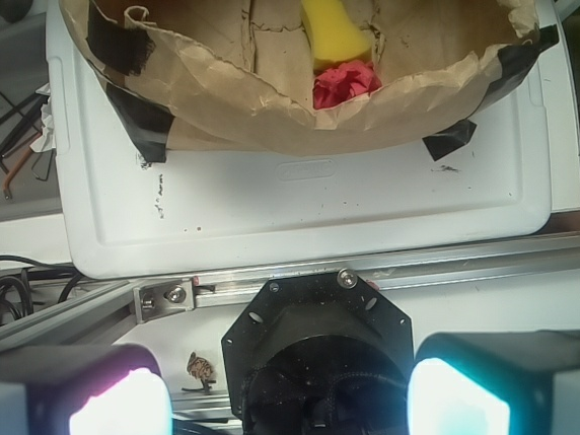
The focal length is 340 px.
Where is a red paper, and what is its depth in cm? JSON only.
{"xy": [344, 82], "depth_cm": 22.5}
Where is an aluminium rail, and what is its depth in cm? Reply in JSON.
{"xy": [392, 269], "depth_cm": 28.5}
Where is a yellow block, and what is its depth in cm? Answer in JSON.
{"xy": [334, 31], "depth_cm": 23.7}
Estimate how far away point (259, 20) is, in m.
0.263
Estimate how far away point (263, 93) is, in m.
0.140
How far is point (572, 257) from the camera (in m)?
0.282
